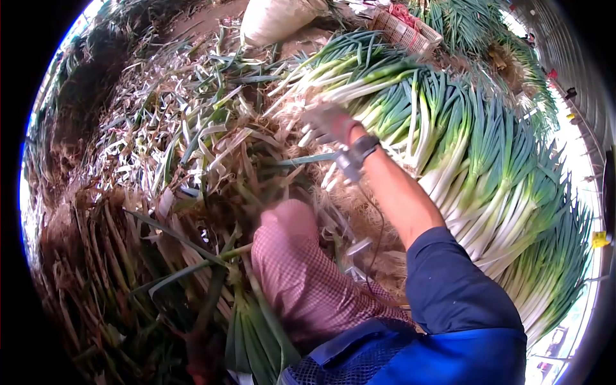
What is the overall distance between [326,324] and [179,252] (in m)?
0.433

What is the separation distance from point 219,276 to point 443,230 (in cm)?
52.6

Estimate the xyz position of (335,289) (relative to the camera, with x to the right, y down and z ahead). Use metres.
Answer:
(0.031, 0.197, 0.377)

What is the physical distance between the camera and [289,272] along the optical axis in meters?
0.345

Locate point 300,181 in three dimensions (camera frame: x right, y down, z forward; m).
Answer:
(-0.086, -0.056, 0.812)

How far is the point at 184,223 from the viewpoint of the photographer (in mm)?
463

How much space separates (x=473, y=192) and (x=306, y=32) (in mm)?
1356

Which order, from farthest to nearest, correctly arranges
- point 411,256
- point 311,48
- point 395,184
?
1. point 311,48
2. point 395,184
3. point 411,256

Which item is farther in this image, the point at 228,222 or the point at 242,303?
the point at 228,222

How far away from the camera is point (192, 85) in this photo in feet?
2.593

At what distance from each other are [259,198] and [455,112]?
87.1 cm

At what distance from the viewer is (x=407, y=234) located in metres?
0.284

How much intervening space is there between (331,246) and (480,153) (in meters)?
0.696

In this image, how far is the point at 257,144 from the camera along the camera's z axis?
77.0 centimetres

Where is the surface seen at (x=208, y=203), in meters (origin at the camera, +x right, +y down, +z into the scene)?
(-0.398, 0.028, 0.610)

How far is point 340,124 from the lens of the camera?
35.2cm

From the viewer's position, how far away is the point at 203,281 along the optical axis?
42.4 cm

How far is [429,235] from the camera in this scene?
253 mm

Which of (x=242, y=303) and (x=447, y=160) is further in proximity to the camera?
(x=447, y=160)

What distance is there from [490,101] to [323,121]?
0.770 metres

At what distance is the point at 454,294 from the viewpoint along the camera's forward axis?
15.5cm

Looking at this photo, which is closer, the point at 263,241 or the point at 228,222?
the point at 263,241

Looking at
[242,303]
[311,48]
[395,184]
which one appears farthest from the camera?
[311,48]
